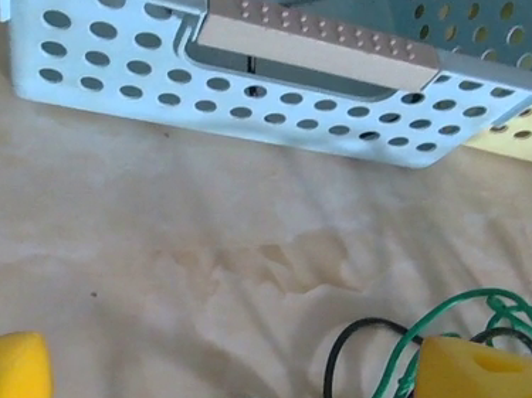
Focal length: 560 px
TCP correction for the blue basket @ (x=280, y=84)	Right 1.7 centimetres, then up 0.7 centimetres.
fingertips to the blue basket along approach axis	12.7 centimetres.
